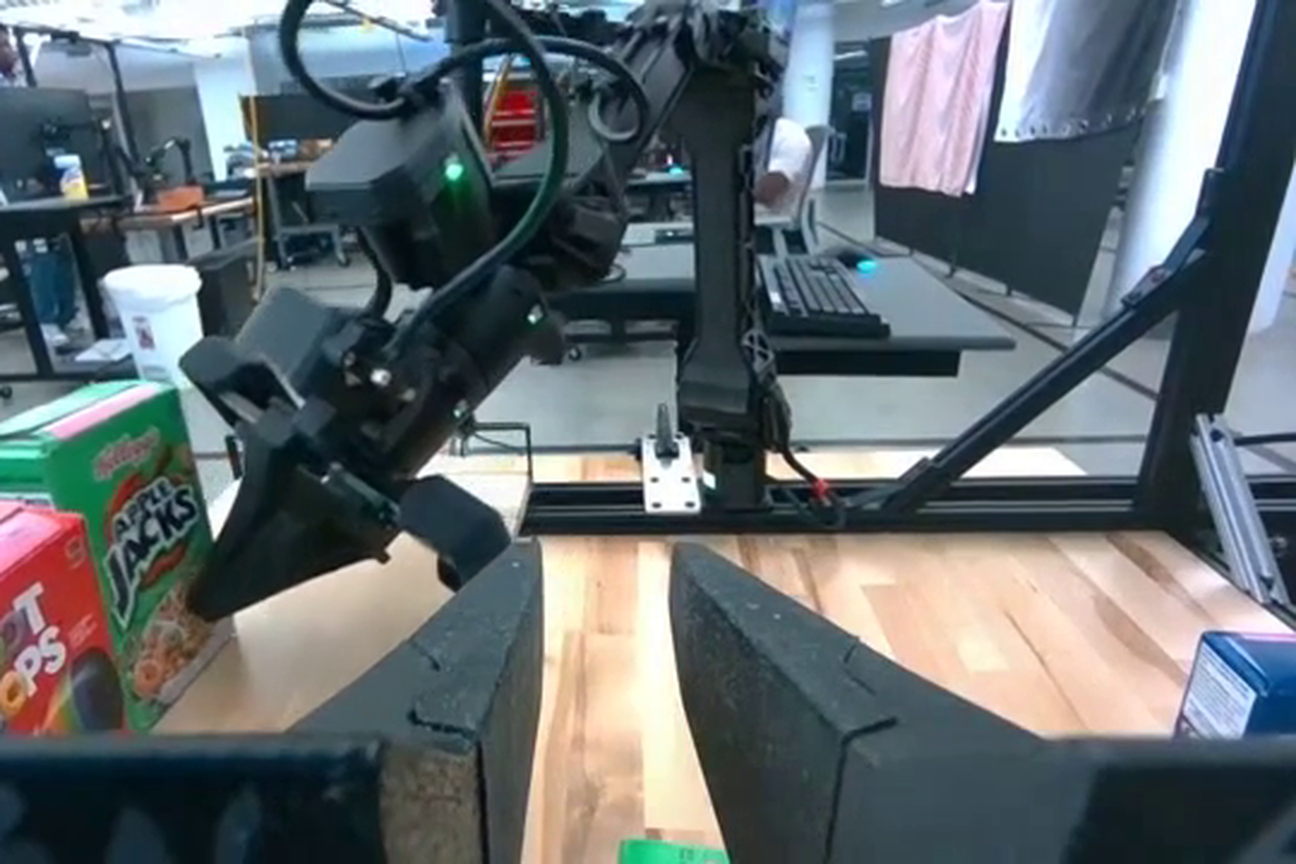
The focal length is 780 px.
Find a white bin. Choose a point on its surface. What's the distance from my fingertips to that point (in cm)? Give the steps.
Where the fingertips would meet: pixel (609, 575), depth ≈ 11.0 cm
White bin: pixel (154, 289), depth ≈ 374.4 cm
Ahead = object depth - fingertip depth = 374.4 - 11.0 = 363.4 cm
Right of the fingertips ≈ -186.2 cm
Down from the fingertips ≈ -74.6 cm
Total distance = √(ahead² + right² + down²) = √(363.4² + (-186.2)² + (-74.6)²) = 415.1 cm
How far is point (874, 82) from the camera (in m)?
6.032
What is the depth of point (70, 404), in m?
0.286
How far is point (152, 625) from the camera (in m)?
0.298
